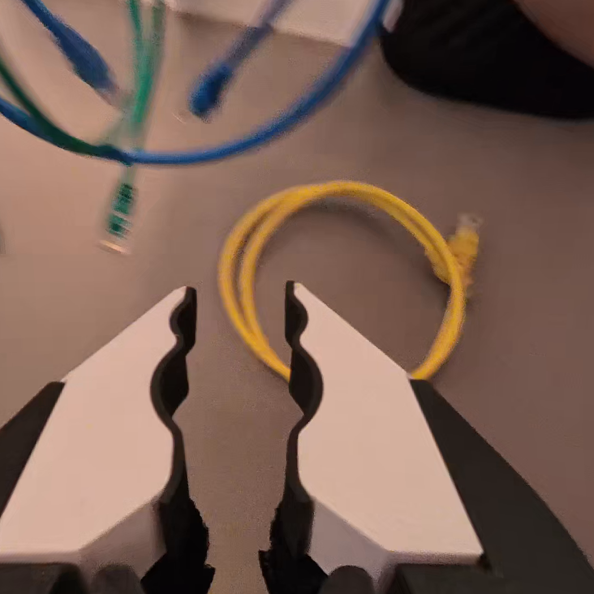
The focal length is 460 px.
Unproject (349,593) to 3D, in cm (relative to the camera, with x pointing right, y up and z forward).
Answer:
(0.6, -3.8, 5.6)

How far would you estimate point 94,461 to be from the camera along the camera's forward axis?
71mm

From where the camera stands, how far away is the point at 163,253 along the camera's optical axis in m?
0.302

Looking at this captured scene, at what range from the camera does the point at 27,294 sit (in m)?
0.281

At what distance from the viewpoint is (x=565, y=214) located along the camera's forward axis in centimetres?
35.9

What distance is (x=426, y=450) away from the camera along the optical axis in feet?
0.262

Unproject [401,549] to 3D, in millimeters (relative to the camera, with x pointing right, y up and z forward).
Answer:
(14, -36, 63)

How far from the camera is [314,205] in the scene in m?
0.328

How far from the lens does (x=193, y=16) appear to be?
13.52 inches

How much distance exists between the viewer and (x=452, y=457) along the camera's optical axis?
0.079 m

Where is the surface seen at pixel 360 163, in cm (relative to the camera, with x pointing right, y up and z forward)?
(4.2, 9.2, 34.1)

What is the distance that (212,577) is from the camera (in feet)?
0.863
